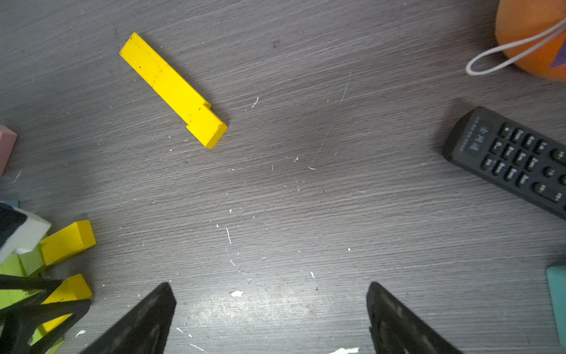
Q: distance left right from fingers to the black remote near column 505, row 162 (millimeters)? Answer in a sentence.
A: The lateral shift required before the jaws line up with the black remote near column 505, row 162 is 174 millimeters right.
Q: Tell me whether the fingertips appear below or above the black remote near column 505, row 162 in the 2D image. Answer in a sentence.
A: In the 2D image, the fingertips are below the black remote near column 505, row 162.
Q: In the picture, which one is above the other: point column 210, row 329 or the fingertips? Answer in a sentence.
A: The fingertips appear above point column 210, row 329 in the picture.
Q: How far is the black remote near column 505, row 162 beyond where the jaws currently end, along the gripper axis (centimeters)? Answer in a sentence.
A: Counting only the direction the gripper points, the black remote near column 505, row 162 is ahead of the jaw tips by 7.8 centimeters.
